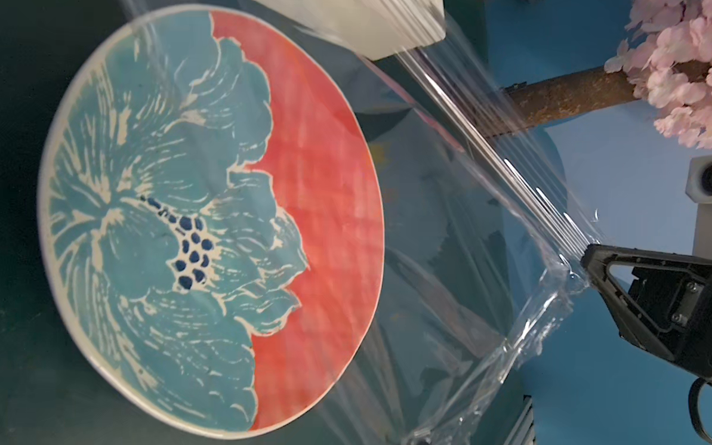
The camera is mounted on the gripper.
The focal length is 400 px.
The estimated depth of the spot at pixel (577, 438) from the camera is 64.4 centimetres.
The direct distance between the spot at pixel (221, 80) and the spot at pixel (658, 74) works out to 44.8 centimetres.
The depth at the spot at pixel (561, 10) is 60.6 centimetres.
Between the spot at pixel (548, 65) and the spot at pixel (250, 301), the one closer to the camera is the spot at pixel (250, 301).
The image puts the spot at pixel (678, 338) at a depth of 23.0 centimetres.
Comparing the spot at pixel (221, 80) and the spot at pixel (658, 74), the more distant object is the spot at pixel (658, 74).
